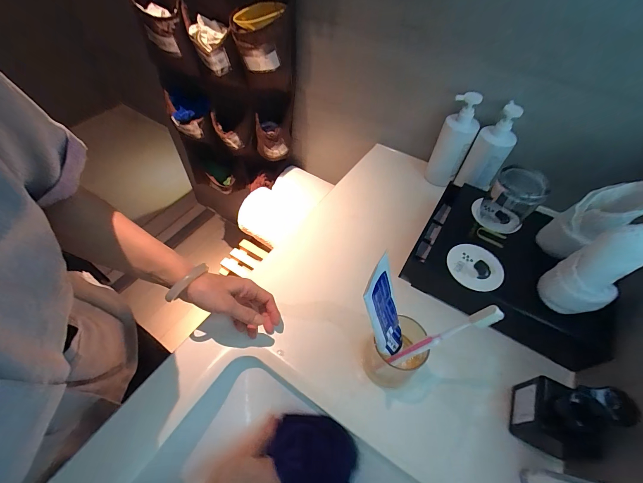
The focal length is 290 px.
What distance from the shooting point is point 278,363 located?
1.418 feet

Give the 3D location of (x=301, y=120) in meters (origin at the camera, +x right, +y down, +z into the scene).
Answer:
(-0.059, -0.357, 0.866)

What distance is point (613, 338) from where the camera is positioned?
0.385m

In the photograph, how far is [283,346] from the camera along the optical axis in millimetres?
449

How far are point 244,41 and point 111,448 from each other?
756mm

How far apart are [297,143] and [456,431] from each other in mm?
823

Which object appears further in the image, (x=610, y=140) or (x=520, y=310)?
(x=610, y=140)

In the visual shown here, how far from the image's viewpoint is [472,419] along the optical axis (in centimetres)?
40.1

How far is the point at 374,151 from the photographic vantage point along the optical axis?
2.347 ft

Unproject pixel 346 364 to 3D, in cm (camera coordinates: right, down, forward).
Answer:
(3.8, 18.3, 43.9)

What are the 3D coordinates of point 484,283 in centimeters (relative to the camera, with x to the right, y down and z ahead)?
(24.0, 6.1, 43.2)

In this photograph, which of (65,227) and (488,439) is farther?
(488,439)

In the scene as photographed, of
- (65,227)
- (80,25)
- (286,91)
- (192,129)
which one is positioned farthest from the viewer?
(80,25)

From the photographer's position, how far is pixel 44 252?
10.34 inches

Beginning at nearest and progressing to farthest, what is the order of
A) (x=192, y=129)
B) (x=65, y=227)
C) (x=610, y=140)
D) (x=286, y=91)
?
1. (x=65, y=227)
2. (x=610, y=140)
3. (x=286, y=91)
4. (x=192, y=129)

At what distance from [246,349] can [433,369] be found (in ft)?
0.915

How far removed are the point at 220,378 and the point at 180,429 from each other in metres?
0.084

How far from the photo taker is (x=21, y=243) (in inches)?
9.07

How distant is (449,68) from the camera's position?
567 millimetres

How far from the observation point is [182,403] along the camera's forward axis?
0.397 metres

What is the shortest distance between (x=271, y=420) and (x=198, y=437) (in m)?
0.106

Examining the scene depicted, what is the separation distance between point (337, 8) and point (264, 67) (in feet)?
0.657

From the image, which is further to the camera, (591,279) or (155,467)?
(155,467)
